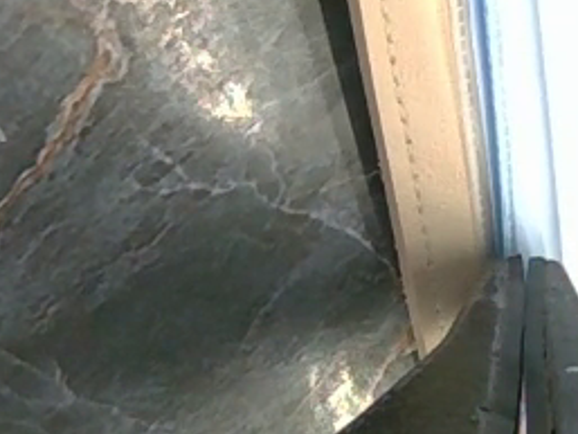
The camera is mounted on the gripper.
Can you tell how far pixel [421, 68] is from the camera? In centimeters, please. Roughly is fine. Digits only.
13
Give me the range from the camera to pixel [369, 66]. In centimeters, please. Roughly is fine. Digits only.
13
distance from camera to pixel [387, 234]? In centimeters, please. Roughly is fine. Digits only.
14
How much farther from the camera is pixel [385, 201] than pixel [439, 367]? In centimeters, please. Roughly is fine. Digits only.
4
Tell me how far into the scene pixel [118, 381] sits, measured from the camera. In centimeters, please. Roughly is fine. Digits only.
13
What's the distance from my viewpoint to pixel [223, 187]? In centimeters, please. Roughly is fine. Digits only.
13
